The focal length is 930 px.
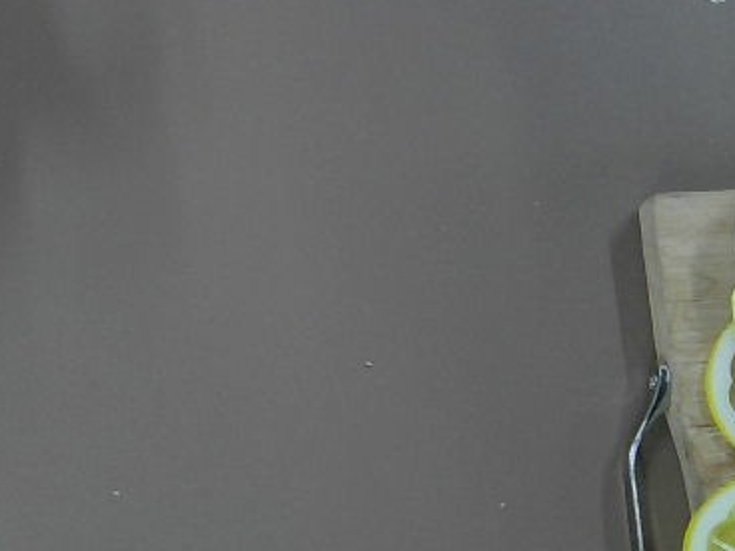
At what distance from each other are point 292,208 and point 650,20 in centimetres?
15.8

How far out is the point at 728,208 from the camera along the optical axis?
337mm

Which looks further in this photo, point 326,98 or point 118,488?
point 326,98

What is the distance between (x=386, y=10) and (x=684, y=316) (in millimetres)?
158

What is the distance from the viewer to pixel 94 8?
0.351 m

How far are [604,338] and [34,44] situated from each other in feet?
0.783

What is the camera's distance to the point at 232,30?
1.158ft

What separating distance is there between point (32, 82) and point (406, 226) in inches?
5.92

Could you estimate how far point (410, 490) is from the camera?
0.326 meters

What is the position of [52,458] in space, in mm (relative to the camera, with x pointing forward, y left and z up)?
(320, 110, -64)

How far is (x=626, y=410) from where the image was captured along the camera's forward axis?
33.7cm

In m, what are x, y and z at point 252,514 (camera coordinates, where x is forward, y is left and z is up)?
(0.321, 0.040, -0.083)

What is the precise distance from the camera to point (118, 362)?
0.328 m

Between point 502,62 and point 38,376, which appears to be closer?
point 38,376

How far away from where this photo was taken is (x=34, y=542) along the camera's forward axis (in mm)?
315

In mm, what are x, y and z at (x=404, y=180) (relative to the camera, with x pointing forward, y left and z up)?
(347, -14, 35)

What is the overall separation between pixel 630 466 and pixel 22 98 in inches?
10.16

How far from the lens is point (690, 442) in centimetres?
32.2

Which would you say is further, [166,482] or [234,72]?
[234,72]

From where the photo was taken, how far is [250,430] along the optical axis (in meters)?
0.326

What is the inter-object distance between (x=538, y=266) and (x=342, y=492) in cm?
10.8
